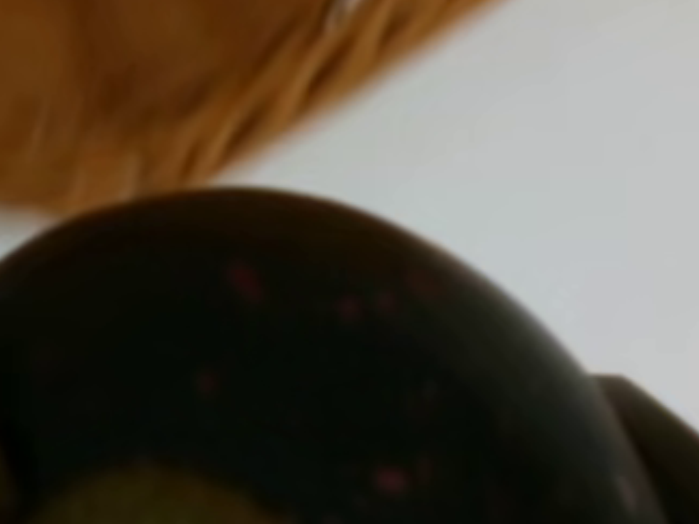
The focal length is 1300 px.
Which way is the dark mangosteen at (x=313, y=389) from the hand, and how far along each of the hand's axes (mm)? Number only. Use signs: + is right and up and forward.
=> (5, 28, -33)
